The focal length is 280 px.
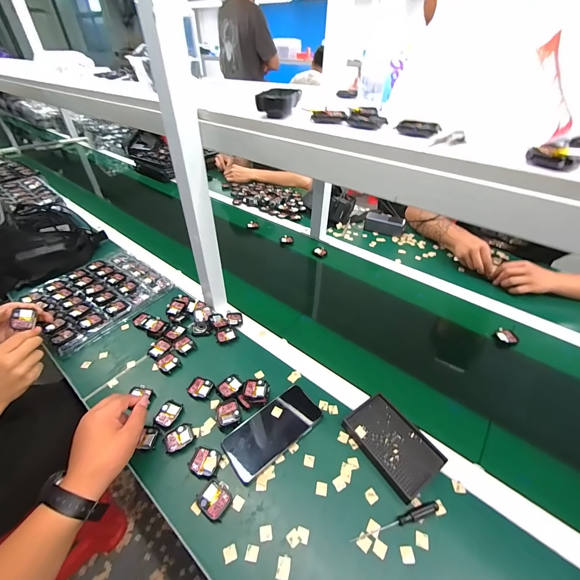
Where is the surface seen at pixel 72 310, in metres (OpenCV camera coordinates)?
(-0.499, 0.048, 0.647)

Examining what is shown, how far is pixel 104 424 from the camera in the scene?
39.0 cm

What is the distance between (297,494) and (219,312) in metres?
0.399

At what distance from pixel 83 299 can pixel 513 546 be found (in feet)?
2.955

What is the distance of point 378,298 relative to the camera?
130.0cm

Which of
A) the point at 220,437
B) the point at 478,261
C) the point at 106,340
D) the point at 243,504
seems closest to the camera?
the point at 243,504

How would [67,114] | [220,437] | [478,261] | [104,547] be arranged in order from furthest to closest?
[67,114] > [104,547] > [478,261] > [220,437]

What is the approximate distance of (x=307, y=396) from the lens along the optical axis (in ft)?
1.700

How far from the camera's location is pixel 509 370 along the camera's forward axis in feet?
3.097

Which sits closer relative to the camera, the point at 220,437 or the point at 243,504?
the point at 243,504

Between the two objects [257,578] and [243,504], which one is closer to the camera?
[257,578]

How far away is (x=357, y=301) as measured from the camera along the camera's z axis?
1.334m

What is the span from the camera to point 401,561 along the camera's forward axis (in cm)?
36.7

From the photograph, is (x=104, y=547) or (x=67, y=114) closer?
(x=104, y=547)

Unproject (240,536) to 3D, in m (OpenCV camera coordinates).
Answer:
(-0.066, 0.328, 0.384)

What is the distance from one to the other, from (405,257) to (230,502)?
767 mm

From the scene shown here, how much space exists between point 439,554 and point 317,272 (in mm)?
802

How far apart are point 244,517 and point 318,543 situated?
0.103 m

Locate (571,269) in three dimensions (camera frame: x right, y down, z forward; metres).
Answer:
(0.852, -0.063, 0.873)

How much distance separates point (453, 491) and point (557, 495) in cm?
14.6

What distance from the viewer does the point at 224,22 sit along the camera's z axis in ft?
5.837

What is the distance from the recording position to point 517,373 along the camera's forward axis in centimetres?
93.0

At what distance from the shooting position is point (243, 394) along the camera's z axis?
0.509 metres
